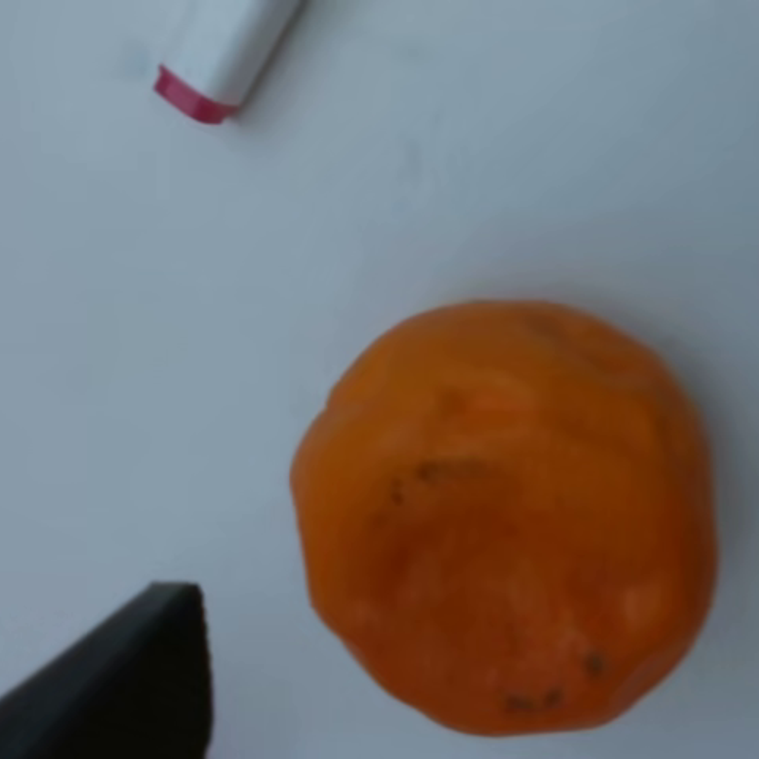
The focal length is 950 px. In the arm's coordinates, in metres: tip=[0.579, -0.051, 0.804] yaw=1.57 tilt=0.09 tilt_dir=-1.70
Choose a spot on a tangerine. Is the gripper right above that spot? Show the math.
Tangerine: pixel (508, 514)
Spot straight below the gripper: (536, 527)
Gap right in the picture ≈ -0.004 m
Gap up in the picture ≈ 0.002 m
Picture right, in the arm's axes = (cos(yaw), sin(yaw)) = (cos(1.57), sin(1.57)) = (0.001, 1.000)
Picture up, in the arm's axes = (-sin(yaw), cos(yaw)) = (-1.000, 0.001)
Move = gap right · picture right + gap up · picture up = -0.004 · (0.001, 1.000) + 0.002 · (-1.000, 0.001) = (-0.002, -0.004) m
New position = tip + move = (0.579, -0.051) + (-0.002, -0.004) = (0.577, -0.055) m
Distance to move = √((-0.002)² + (-0.004)²) = 0.004 m
Lined up (within 0.02 m)? 0.004 < 0.02, so yes
